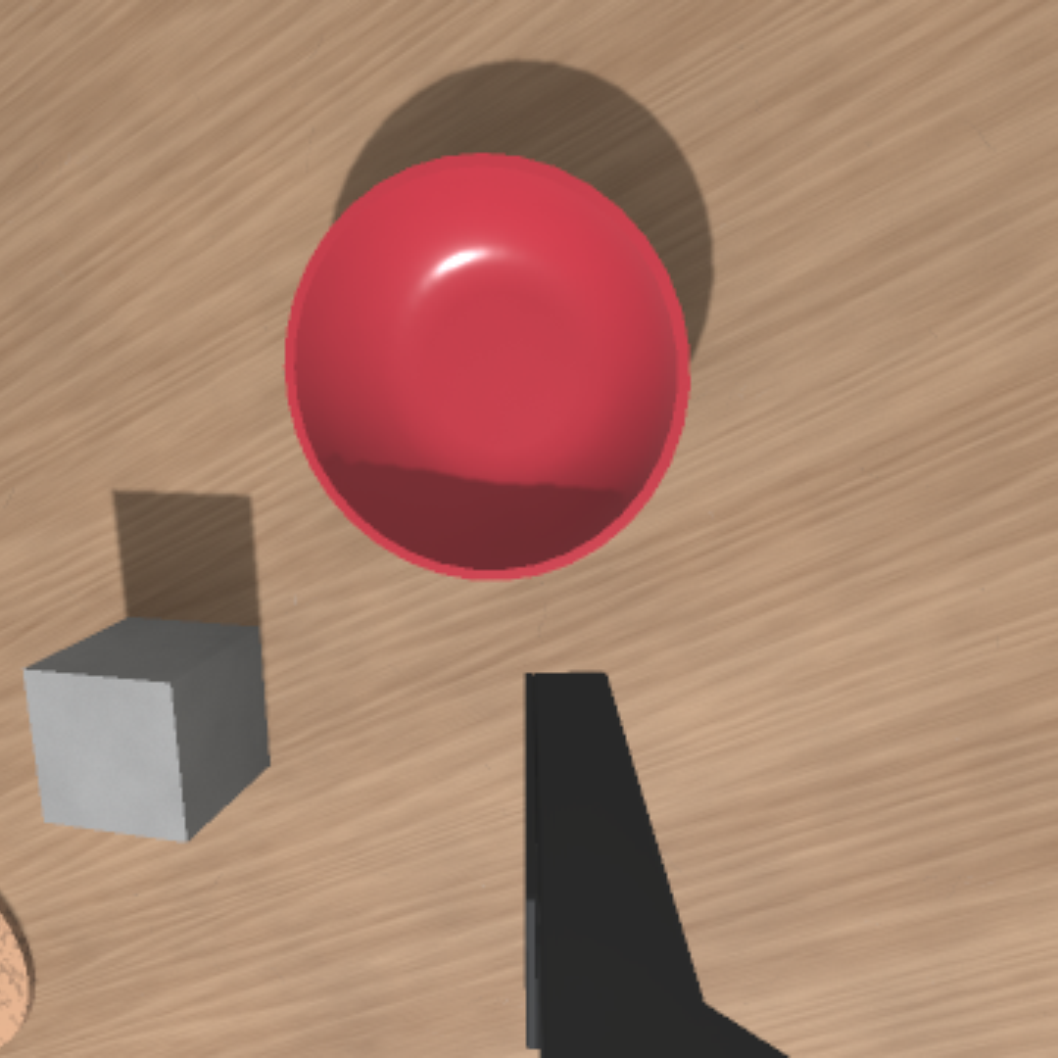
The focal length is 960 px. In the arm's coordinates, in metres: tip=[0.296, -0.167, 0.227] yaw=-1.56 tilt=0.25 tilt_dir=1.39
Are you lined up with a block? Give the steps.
Block: pixel (148, 727)
Going straight down, the gripper lands at: (558, 474)
Offset right in the image ≈ -0.109 m
Offset up in the image ≈ -0.068 m
Image right, in the arm's axes = (cos(yaw), sin(yaw)) = (cos(-1.56), sin(-1.56)) = (0.011, -1.000)
Image up, in the arm's axes = (-sin(yaw), cos(yaw)) = (1.000, 0.011)
Move = offset right × image right + offset up × image up = -0.109 × (0.011, -1.000) + (-0.068) × (1.000, 0.011) = (-0.069, 0.108) m
New position = tip + move = (0.296, -0.167) + (-0.069, 0.108) = (0.227, -0.059) m
Distance to move = √((-0.069)² + 0.108²) = 0.128 m
Lined up (within 0.02 m)? 0.128 ≥ 0.02, so no
